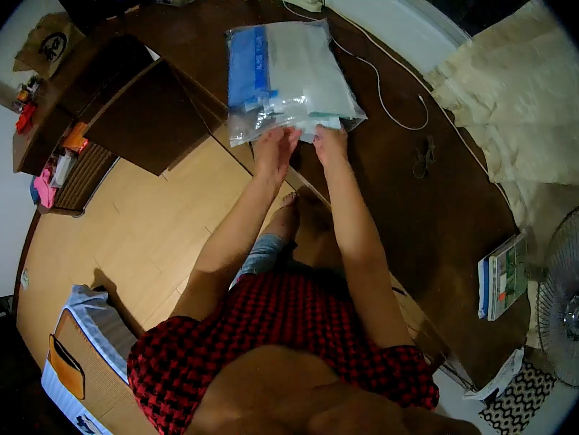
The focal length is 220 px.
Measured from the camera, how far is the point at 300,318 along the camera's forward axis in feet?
1.016

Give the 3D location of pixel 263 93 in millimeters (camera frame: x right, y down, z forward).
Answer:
(-53, -265, 423)

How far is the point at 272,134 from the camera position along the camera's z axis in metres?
0.404

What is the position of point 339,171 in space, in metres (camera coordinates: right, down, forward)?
(0.091, -0.085, 0.399)

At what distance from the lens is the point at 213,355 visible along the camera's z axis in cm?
19.4

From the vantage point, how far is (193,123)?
914 mm

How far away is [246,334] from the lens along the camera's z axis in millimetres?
243

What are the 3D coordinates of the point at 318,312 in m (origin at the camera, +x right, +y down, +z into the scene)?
(0.043, 0.137, 0.301)

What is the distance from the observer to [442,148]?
0.620 meters

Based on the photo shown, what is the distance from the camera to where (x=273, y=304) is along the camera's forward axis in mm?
319

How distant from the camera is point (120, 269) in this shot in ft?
3.668

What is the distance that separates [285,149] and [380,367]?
1.279ft

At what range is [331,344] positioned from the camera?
0.241m

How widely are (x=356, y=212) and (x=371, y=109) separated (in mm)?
302

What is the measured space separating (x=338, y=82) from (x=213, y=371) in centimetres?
54.5

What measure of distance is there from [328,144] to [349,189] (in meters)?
0.099
